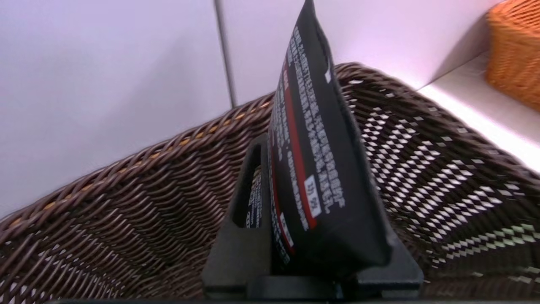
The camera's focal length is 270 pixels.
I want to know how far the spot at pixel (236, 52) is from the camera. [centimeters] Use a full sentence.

The spot at pixel (236, 52) sits 16.5 cm from the camera.

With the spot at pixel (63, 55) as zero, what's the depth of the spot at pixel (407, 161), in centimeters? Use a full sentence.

The difference in camera distance, the spot at pixel (407, 161) minus the spot at pixel (63, 55), is 9.8 cm.

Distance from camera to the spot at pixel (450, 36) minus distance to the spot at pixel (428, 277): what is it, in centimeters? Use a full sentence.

The camera's distance to the spot at pixel (450, 36) is greater than its distance to the spot at pixel (428, 277) by 11.1 cm.

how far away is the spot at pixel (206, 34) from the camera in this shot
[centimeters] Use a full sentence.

Looking through the camera, the spot at pixel (206, 34) is about 14.7 cm away.

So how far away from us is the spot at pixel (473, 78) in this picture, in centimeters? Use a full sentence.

The spot at pixel (473, 78) lies at roughly 37.9 cm from the camera.

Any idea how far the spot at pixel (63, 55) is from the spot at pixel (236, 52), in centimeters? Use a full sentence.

In the real scene, the spot at pixel (63, 55) and the spot at pixel (236, 52) are separated by 8.7 cm, point to point.

